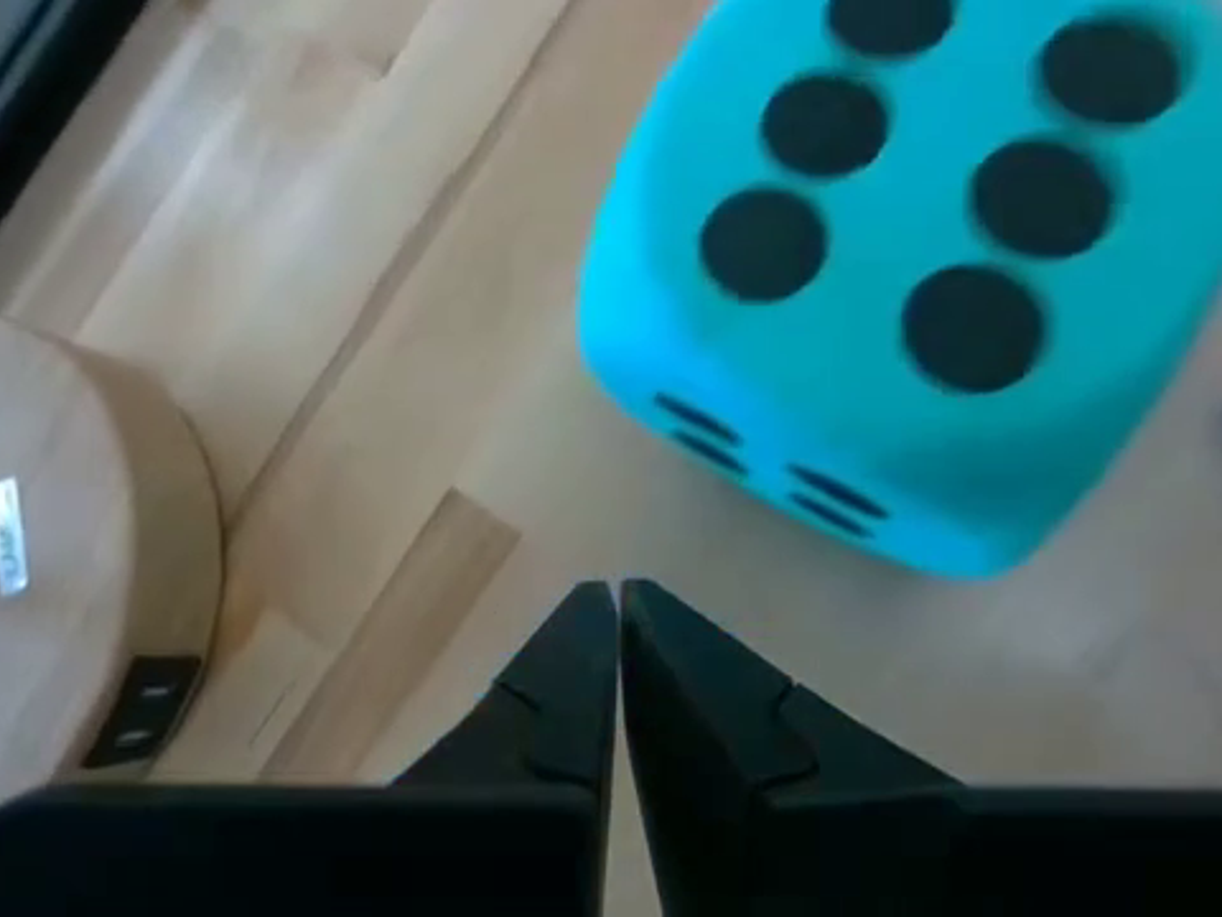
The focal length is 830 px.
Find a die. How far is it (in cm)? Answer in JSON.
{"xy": [927, 217], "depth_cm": 10.5}
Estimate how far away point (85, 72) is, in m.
0.26
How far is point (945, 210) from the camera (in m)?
0.10
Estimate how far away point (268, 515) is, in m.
0.22
